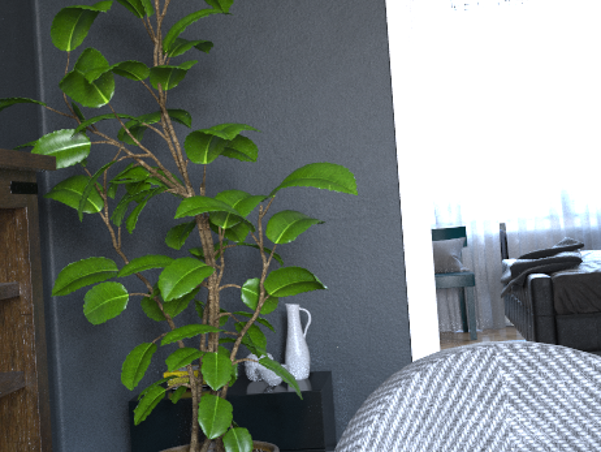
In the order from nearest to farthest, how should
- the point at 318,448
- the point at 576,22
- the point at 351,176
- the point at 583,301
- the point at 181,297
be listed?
the point at 351,176, the point at 181,297, the point at 318,448, the point at 583,301, the point at 576,22

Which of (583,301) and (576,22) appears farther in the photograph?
(576,22)

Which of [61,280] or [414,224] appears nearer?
[61,280]

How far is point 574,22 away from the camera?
869 cm

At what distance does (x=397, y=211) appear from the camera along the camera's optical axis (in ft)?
14.2

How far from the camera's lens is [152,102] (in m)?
4.41

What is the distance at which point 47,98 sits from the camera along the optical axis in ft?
14.6

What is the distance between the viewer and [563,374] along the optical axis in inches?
49.1

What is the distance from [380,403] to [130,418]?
2.83 m

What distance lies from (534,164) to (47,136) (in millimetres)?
5948

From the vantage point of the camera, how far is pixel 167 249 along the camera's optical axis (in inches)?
174

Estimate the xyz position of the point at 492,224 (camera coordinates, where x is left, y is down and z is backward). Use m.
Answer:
(-1.46, -0.01, -8.78)

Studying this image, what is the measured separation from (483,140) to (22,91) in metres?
5.10

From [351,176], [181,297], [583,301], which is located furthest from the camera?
[583,301]

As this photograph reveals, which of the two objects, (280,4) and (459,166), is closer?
(280,4)

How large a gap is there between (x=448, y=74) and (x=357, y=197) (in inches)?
183

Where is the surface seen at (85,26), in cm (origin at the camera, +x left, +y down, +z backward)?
(63, -59, -338)

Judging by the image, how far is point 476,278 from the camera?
8.76 meters

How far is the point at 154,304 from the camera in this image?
3.65 m

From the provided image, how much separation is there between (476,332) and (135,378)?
18.0 ft

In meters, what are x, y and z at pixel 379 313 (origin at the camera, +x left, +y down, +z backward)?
(-0.30, 0.32, -4.34)

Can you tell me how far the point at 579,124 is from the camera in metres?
8.66

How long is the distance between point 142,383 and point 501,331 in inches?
184
